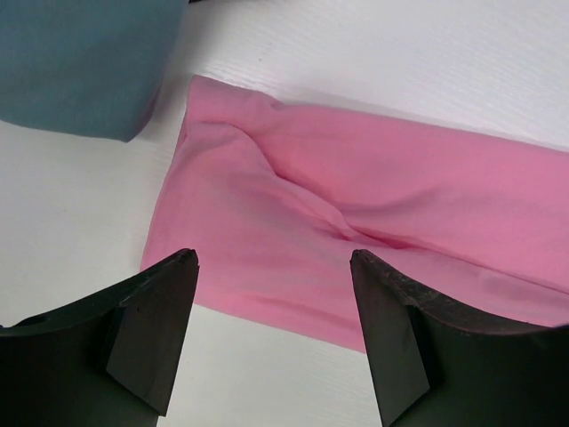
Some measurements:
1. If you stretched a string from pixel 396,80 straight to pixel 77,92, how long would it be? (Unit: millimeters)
Straight line: 184 mm.
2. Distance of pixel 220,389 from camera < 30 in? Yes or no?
Yes.
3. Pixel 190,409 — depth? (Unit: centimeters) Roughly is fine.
Looks like 29 cm.
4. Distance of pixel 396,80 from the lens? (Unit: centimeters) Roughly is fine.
22 cm.
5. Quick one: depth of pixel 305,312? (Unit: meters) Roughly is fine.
Roughly 0.27 m from the viewpoint.
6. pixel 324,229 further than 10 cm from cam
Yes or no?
Yes.
